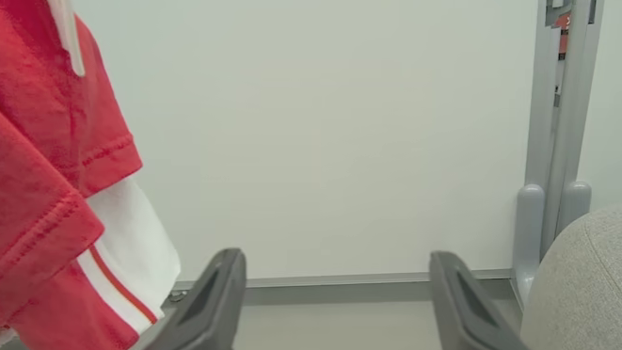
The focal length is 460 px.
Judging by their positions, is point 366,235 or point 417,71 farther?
point 366,235

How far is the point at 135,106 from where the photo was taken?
722 millimetres

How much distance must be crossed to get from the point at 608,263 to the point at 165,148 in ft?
2.03

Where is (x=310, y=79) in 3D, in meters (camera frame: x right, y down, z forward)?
(0.000, -0.133, 0.669)

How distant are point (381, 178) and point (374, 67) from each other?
0.544ft

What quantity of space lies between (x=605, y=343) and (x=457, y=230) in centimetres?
42.2

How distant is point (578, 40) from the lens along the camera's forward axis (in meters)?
0.60

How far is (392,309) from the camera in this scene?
80.2 centimetres

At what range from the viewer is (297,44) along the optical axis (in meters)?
0.65

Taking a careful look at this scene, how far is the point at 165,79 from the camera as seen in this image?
0.70m

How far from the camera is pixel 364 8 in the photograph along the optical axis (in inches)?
24.54

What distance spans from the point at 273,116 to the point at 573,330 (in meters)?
0.48

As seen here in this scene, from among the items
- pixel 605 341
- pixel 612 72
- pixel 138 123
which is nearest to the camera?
pixel 605 341

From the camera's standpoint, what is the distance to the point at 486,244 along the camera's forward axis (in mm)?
732

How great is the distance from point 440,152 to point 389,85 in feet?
0.41

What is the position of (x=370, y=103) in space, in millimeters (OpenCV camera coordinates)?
(86, -101, 670)

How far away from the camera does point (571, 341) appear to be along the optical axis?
343 millimetres

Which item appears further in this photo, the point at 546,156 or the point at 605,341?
the point at 546,156

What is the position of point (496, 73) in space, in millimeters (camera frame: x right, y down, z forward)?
(250, -135, 630)

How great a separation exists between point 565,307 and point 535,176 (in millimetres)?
343

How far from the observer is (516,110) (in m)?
0.65

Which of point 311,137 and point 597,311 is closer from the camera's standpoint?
point 597,311

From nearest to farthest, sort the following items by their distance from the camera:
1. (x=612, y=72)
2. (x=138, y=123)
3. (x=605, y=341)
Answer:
(x=605, y=341)
(x=612, y=72)
(x=138, y=123)
